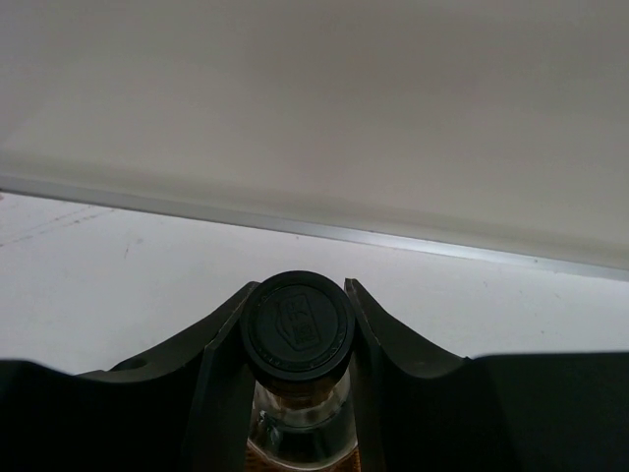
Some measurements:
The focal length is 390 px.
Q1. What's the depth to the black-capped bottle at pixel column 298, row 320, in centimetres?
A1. approximately 10.2 cm

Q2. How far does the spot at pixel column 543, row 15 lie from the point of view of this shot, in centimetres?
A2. approximately 27.3 cm

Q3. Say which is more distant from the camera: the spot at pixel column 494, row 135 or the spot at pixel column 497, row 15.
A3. the spot at pixel column 494, row 135

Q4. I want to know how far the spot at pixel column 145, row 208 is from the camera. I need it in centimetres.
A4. approximately 54.9 cm

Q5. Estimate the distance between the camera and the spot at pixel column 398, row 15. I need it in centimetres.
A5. approximately 29.0 cm

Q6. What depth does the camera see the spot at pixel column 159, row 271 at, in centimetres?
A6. approximately 49.7 cm

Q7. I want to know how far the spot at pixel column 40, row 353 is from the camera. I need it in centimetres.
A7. approximately 44.0 cm

